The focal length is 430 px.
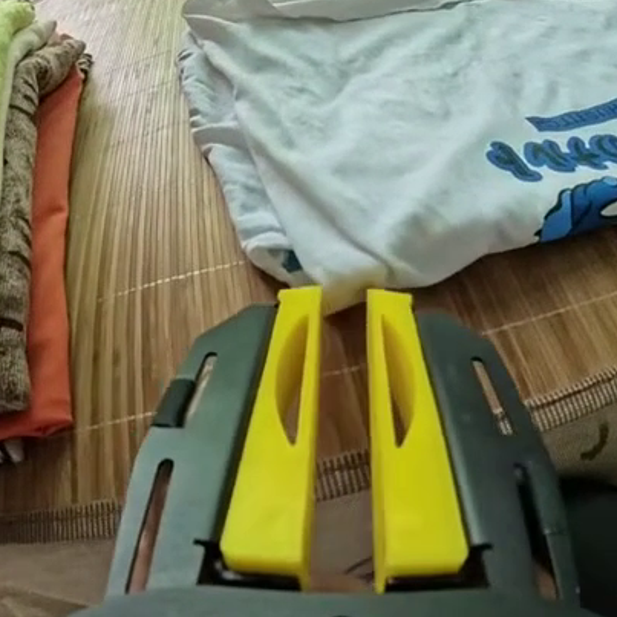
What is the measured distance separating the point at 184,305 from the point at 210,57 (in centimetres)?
29.6

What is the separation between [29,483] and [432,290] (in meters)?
0.32

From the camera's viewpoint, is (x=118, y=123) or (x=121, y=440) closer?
(x=121, y=440)

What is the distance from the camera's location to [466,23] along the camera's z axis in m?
0.46

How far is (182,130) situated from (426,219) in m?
0.28

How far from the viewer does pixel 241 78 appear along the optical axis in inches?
15.22

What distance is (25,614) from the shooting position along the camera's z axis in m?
0.28

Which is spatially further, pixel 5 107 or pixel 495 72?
pixel 495 72

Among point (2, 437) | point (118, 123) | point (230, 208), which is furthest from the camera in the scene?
point (118, 123)

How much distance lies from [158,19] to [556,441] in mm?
769

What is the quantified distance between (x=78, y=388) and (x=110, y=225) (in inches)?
5.90

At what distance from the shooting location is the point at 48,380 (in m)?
0.27

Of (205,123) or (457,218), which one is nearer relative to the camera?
(457,218)

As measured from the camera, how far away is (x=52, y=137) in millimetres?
403

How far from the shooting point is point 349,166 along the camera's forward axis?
1.059ft

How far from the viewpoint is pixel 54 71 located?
0.40 meters

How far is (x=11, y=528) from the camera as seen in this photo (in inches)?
9.49

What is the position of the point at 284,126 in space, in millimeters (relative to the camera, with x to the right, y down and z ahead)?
(-22, -154, 350)

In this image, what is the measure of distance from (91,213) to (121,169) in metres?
0.06

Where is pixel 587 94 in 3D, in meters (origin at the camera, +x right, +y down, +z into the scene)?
(0.299, -0.233, 0.374)

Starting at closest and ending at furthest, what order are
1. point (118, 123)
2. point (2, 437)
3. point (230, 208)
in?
1. point (2, 437)
2. point (230, 208)
3. point (118, 123)

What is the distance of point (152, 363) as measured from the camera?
28.6 cm

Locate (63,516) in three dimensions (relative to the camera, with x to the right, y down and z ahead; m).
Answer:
(-0.162, 0.135, 0.240)
